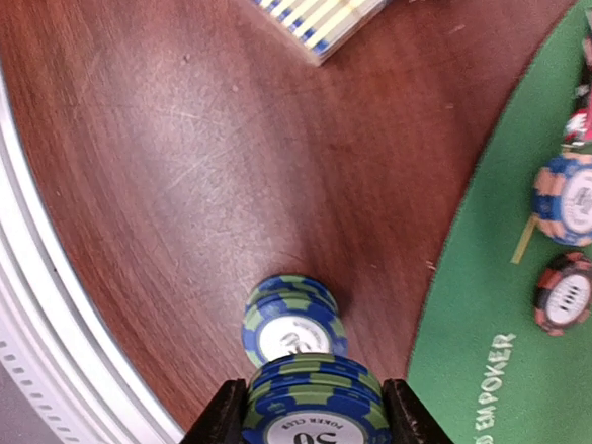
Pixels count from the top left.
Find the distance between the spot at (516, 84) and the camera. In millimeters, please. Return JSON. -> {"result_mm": 111}
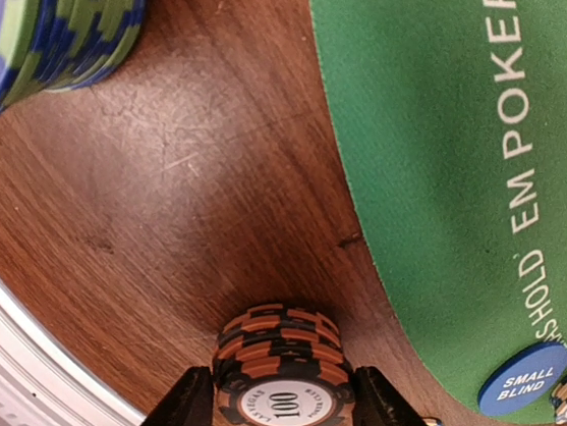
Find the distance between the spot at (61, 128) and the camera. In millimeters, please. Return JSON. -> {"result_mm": 78}
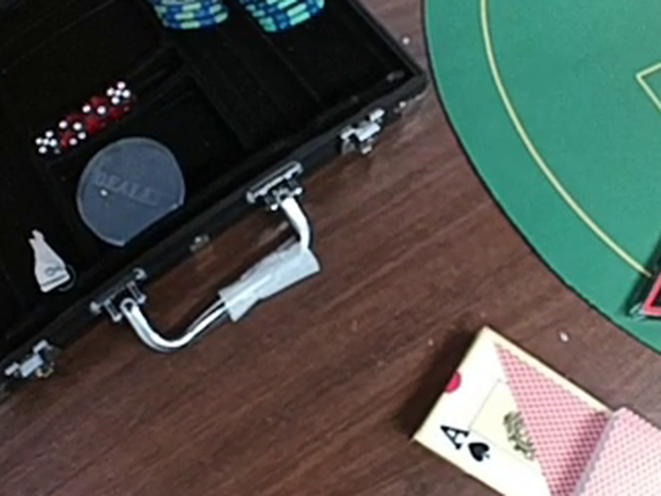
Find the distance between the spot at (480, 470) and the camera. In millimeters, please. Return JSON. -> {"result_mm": 304}
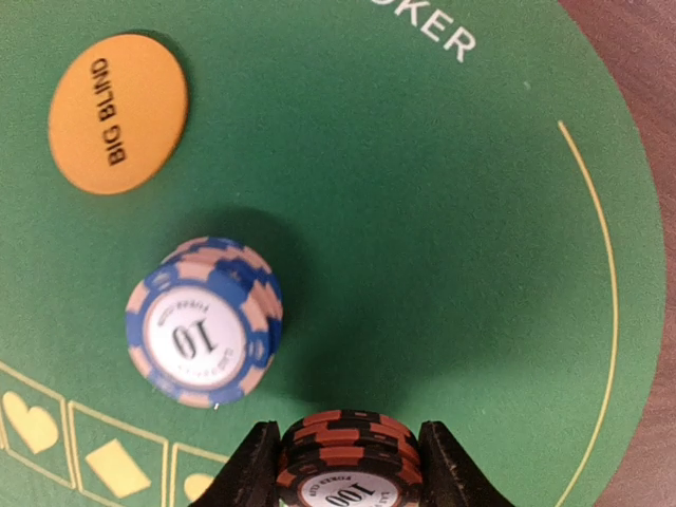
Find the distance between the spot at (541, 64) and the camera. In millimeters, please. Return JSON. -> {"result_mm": 97}
